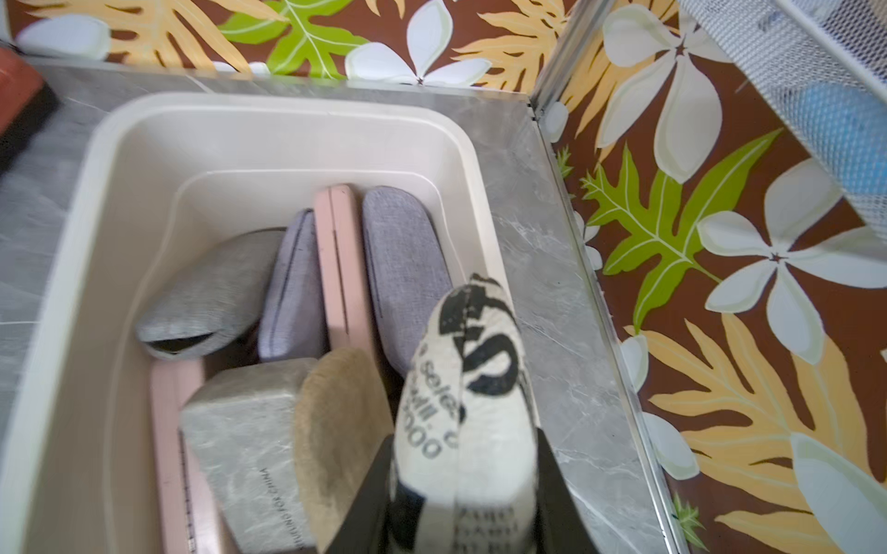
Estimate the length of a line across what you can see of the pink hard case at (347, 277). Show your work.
True size ≈ 3.2 cm
Opposite edges: (322, 282), (366, 275)
Size in the image = √((366 - 322)² + (282 - 275)²) = 45 px
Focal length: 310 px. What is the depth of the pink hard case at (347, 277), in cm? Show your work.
Distance = focal length · true size / size in the image = 310 · 3.2 / 45 = 22.0 cm
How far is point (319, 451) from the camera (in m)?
0.130
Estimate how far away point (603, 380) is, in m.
0.383
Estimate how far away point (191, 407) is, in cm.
15.8
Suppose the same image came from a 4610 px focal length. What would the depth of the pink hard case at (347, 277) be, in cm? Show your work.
Distance = focal length · true size / size in the image = 4610 · 3.2 / 45 = 327.8 cm
